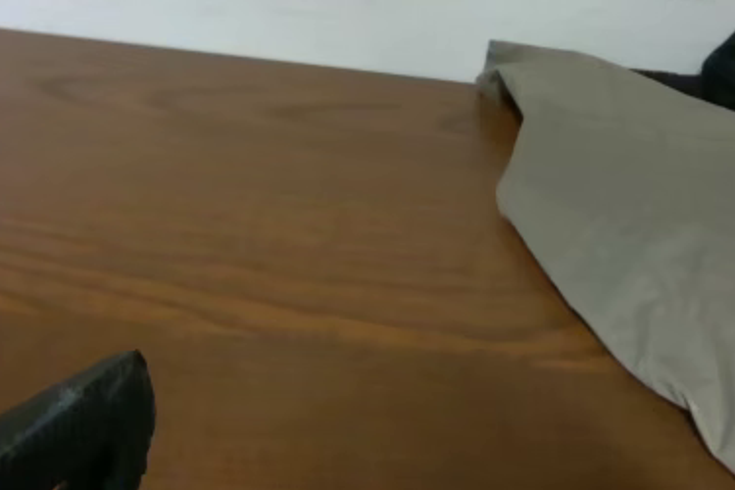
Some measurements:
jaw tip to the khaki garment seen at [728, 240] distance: 31.9 centimeters.
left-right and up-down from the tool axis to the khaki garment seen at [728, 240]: 15.6 centimeters to the right, 12.2 centimeters down.
